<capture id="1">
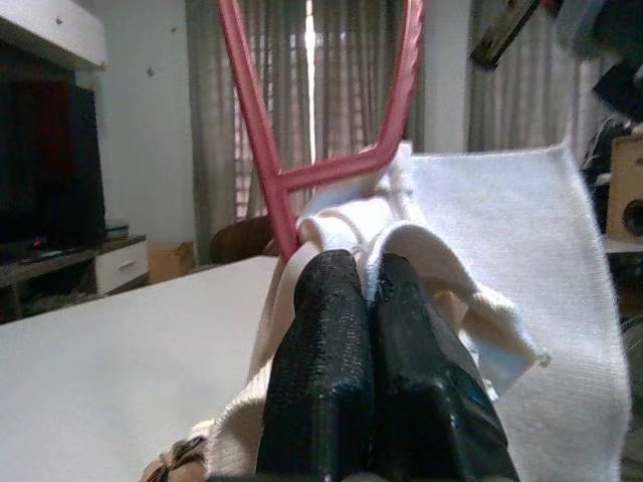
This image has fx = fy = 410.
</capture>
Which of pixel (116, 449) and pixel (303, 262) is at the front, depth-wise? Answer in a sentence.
Checking pixel (116, 449) against pixel (303, 262), the one with less depth is pixel (303, 262).
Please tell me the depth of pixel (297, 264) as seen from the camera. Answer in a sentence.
The z-distance from the camera to pixel (297, 264) is 3.9 in.
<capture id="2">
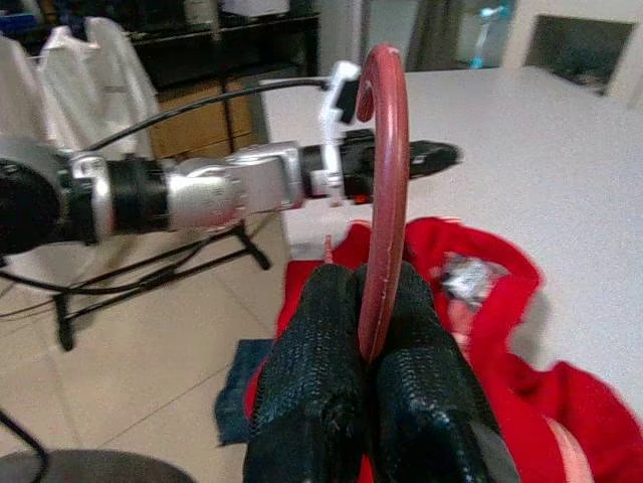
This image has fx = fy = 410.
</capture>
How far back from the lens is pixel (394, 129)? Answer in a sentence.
Pixel (394, 129) appears at a camera distance of 2.4 in.
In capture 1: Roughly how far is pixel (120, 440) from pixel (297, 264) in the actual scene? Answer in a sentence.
A string stretched from pixel (120, 440) to pixel (297, 264) would measure 13.8 in.
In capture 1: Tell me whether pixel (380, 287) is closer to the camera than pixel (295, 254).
Yes.
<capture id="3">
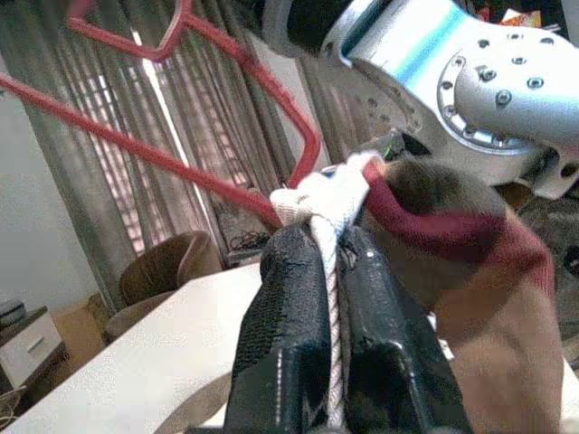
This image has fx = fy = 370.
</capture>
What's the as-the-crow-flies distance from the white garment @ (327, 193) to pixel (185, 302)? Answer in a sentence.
The distance of the white garment @ (327, 193) from pixel (185, 302) is about 32.1 in.
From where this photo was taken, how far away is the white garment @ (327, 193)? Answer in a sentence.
The distance from the camera to the white garment @ (327, 193) comes out to 3.8 in.
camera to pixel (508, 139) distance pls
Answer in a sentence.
Pixel (508, 139) has a depth from the camera of 5.5 in.
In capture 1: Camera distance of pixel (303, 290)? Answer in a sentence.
Seen from the camera, pixel (303, 290) lies at a depth of 3.0 in.
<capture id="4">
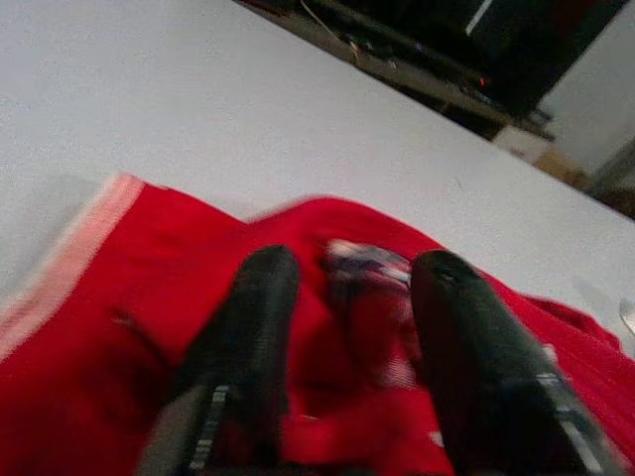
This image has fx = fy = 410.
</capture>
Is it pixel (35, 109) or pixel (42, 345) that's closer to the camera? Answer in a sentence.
Of the two, pixel (35, 109) and pixel (42, 345), the one nearest the camera is pixel (42, 345).
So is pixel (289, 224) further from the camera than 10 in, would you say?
No.
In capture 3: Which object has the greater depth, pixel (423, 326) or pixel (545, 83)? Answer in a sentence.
Given pixel (423, 326) and pixel (545, 83), the farther one from the lens is pixel (545, 83).
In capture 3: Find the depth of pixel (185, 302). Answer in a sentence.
Along the camera's viewing axis, pixel (185, 302) is 33.1 in out.
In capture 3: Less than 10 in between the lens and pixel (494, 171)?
Yes.
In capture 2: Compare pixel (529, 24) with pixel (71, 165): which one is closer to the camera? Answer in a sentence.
When pixel (529, 24) and pixel (71, 165) are compared by distance to the camera, the closer is pixel (71, 165).
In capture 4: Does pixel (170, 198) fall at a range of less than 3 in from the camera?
No.
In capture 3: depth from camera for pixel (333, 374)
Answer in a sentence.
Relative to the camera, pixel (333, 374) sits at a depth of 2.6 in.
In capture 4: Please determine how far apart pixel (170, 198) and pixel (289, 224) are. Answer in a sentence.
Measured in 3D, the distance from pixel (170, 198) to pixel (289, 224) is 2.1 in.
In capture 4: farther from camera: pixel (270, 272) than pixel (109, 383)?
No.
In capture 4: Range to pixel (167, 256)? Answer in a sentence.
The z-distance from the camera to pixel (167, 256) is 6.3 in.
